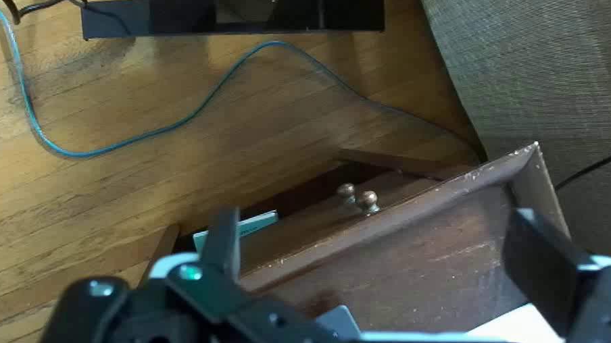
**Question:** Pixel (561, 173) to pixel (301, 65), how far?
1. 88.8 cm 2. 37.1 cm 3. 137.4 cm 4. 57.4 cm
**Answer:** 4

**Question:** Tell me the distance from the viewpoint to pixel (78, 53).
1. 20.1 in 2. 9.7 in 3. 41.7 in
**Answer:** 3

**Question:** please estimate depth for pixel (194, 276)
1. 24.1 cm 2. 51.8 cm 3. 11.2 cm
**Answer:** 3

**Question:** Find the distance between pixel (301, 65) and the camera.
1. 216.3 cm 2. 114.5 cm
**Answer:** 2

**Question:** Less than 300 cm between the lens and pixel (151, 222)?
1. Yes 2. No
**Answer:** 1

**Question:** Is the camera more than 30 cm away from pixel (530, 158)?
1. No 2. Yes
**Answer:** 2

